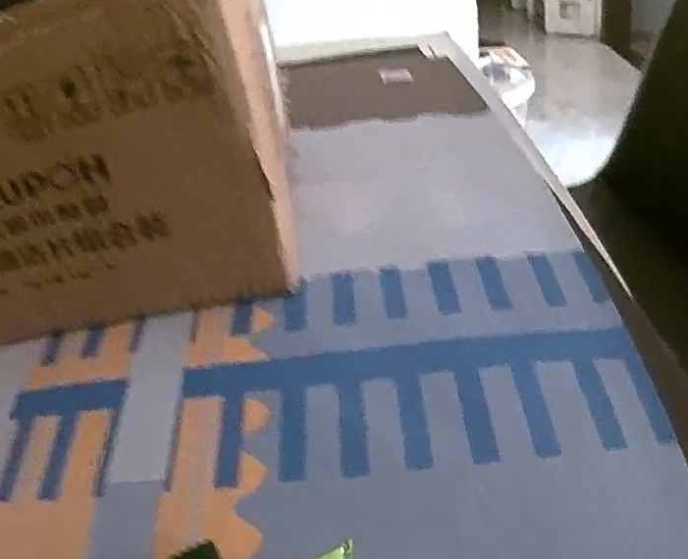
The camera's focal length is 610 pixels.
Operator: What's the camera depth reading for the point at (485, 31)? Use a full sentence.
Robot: The distance between the lens and the point at (485, 31) is 3236 mm.
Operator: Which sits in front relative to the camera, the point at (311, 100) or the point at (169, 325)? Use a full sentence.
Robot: Comparing the point at (311, 100) with the point at (169, 325), the nearer to the camera is the point at (169, 325).
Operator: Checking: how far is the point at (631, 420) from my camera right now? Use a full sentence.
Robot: In this image, the depth of the point at (631, 420) is roughly 204 mm.
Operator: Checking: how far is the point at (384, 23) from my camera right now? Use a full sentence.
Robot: The z-distance from the camera to the point at (384, 23) is 1312 mm.
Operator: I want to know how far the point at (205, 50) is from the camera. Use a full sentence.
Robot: The range from the camera to the point at (205, 50) is 200 mm.
